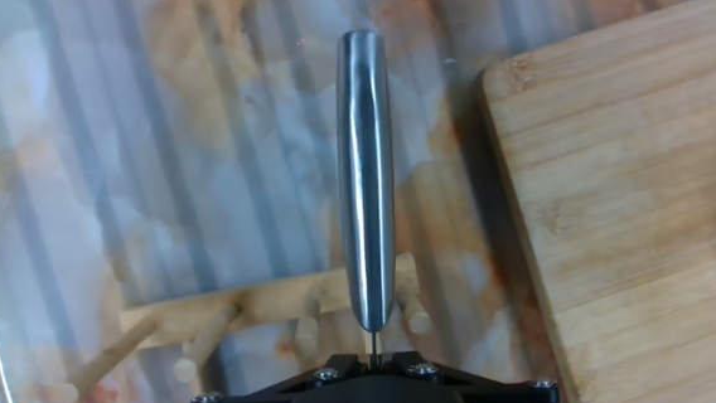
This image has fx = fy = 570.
* **depth at the surface at column 488, row 243:** 32.3 cm
* **the surface at column 693, row 42 depth:** 30.5 cm
* **point-to-point distance the surface at column 32, row 329–the surface at column 37, row 72:** 13.8 cm
* **the surface at column 585, row 204 depth value:** 30.6 cm
* **the surface at column 680, row 168 distance from the surface at column 693, row 42:** 6.8 cm
* **camera range to the surface at column 37, row 72:** 30.8 cm
* **the surface at column 680, row 168 depth (from camera):** 30.7 cm
